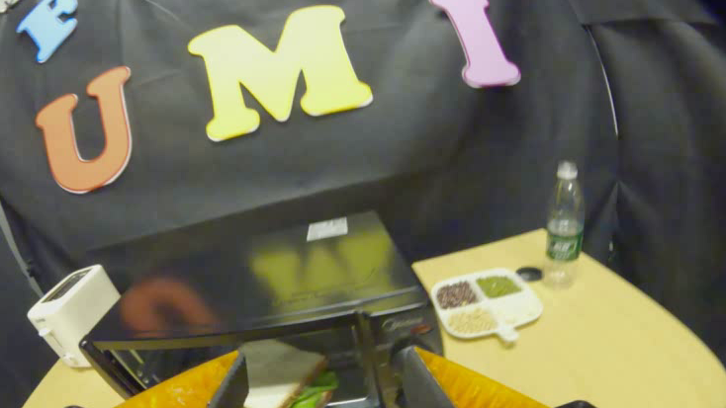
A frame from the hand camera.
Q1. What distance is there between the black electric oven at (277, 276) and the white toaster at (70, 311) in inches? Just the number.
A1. 18

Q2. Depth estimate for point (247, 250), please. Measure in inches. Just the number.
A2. 15

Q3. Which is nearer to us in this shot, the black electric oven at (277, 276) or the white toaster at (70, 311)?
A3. black electric oven

